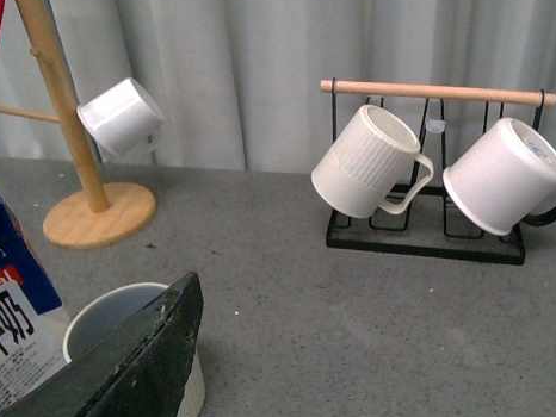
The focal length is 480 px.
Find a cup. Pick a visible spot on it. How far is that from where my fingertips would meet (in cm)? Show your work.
Where the fingertips would meet: at (386, 285), depth ≈ 10.0 cm
Cup: at (376, 149), depth ≈ 46.2 cm
Ahead = object depth - fingertip depth = 46.2 - 10.0 = 36.2 cm
Right of the fingertips ≈ 1.8 cm
Down from the fingertips ≈ -5.1 cm
Straight-line distance = sqrt(ahead^2 + right^2 + down^2) = sqrt(36.2^2 + 1.8^2 + (-5.1)^2) = 36.6 cm
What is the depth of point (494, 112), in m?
0.539
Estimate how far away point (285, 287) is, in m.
0.495
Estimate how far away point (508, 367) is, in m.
0.410
